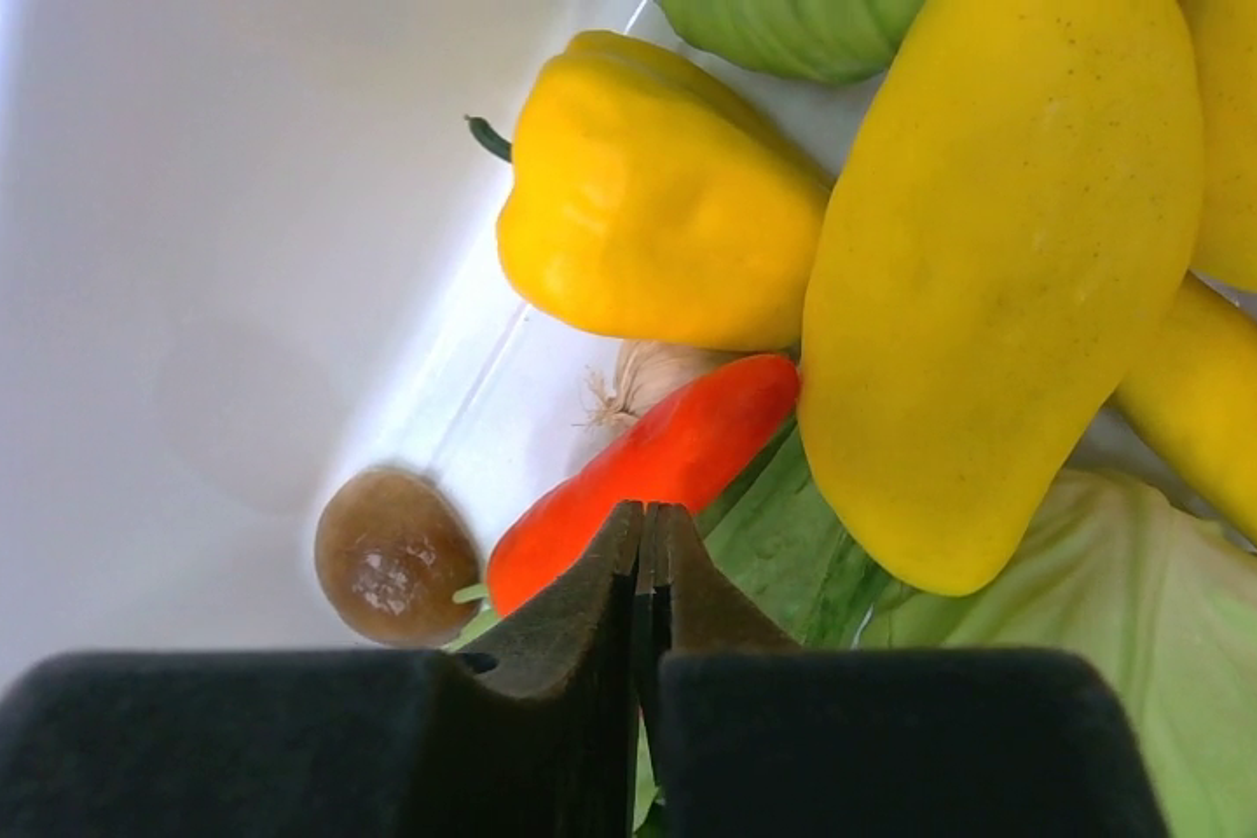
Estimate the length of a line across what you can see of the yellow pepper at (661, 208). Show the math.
Actual span ≈ 6.6 cm
Opposite edges: (635, 337), (691, 64)
Apparent span = √((691 - 635)² + (337 - 64)²) = 279 px
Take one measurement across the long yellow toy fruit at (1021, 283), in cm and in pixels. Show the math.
Actual span ≈ 6.1 cm
Opposite edges: (831, 202), (1149, 338)
Apparent span = √((1149 - 831)² + (338 - 202)²) = 346 px
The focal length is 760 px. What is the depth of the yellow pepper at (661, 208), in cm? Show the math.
Depth = focal length · actual span / apparent span = 760 · 6.6 / 279 = 18.0 cm
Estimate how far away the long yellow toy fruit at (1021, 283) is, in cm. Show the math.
Depth = focal length · actual span / apparent span = 760 · 6.1 / 346 = 13.4 cm
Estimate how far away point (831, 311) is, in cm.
14.7
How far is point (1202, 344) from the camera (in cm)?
16.7
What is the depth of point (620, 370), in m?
0.218
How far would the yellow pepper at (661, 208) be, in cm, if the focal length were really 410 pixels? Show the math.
Depth = focal length · actual span / apparent span = 410 · 6.6 / 279 = 9.7 cm
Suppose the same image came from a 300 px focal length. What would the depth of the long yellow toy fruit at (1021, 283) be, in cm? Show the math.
Depth = focal length · actual span / apparent span = 300 · 6.1 / 346 = 5.3 cm
